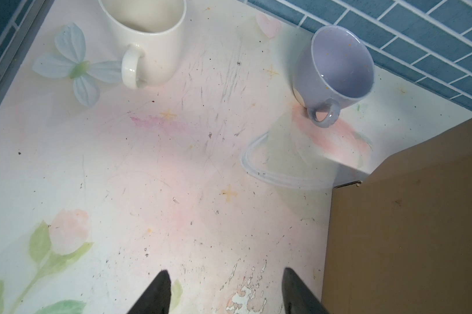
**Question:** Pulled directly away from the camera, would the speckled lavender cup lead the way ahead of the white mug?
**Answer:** yes

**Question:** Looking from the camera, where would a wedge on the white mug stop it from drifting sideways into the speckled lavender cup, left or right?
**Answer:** right

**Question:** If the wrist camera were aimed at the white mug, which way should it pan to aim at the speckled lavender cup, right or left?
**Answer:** right

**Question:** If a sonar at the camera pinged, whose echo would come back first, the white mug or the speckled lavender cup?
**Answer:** the white mug

